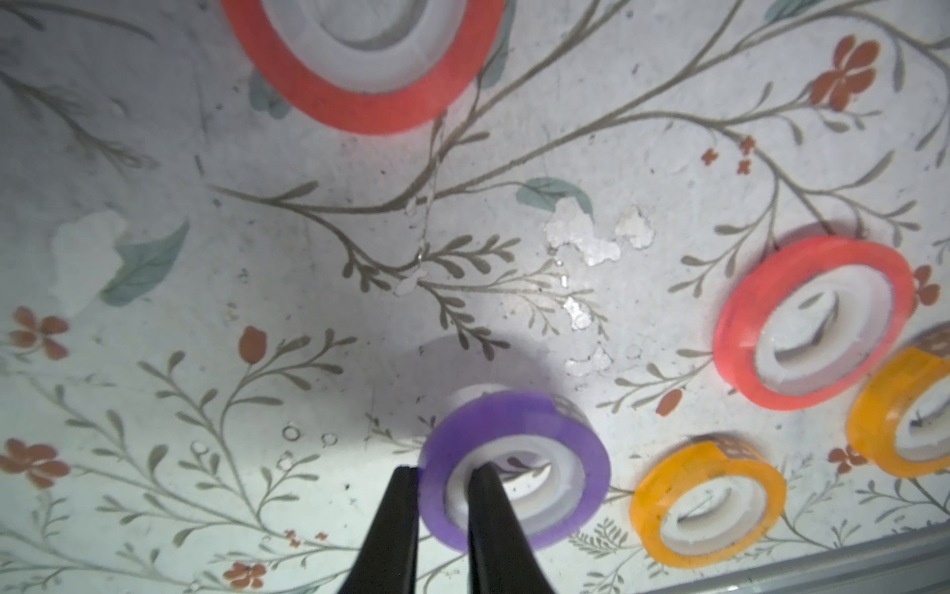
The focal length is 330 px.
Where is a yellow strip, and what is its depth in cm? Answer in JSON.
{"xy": [720, 456], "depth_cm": 11.5}
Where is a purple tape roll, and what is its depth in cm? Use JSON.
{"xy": [509, 423], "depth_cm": 8.7}
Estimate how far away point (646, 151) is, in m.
0.083
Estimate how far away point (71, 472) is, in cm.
10.7
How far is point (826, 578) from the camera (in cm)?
15.6
